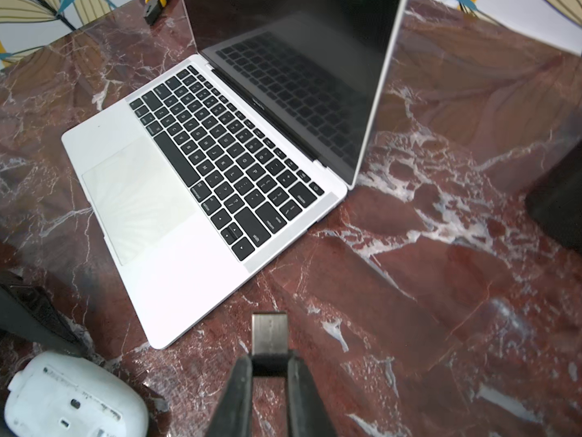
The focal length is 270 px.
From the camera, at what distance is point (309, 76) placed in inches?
8.77

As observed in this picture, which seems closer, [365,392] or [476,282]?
[365,392]

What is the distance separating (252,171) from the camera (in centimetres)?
28.4

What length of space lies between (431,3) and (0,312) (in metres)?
0.582

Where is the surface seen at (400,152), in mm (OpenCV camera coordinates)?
(111, -63, 291)

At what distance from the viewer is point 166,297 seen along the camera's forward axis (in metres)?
0.229

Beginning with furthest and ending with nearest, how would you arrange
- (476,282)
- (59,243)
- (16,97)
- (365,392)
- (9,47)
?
(9,47), (16,97), (59,243), (476,282), (365,392)

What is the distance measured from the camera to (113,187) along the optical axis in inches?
11.37

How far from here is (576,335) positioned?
0.210 meters

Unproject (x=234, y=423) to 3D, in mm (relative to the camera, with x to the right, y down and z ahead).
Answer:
(-14, 45, 65)

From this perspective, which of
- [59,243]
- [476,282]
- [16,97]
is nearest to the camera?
[476,282]

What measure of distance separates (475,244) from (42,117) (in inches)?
21.84

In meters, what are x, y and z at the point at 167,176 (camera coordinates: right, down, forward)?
(-0.136, -0.043, 0.290)

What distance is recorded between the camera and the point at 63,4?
48.9 centimetres

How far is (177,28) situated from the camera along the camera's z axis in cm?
44.2

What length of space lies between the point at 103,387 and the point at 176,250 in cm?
10.9

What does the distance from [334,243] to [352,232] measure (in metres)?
0.019

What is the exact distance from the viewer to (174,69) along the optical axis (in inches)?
14.78

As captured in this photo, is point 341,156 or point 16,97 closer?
point 341,156

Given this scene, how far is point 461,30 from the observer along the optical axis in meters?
0.372

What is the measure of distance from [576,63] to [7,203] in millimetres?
672

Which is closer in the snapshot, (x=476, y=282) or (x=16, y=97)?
(x=476, y=282)

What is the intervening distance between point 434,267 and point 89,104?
1.548ft
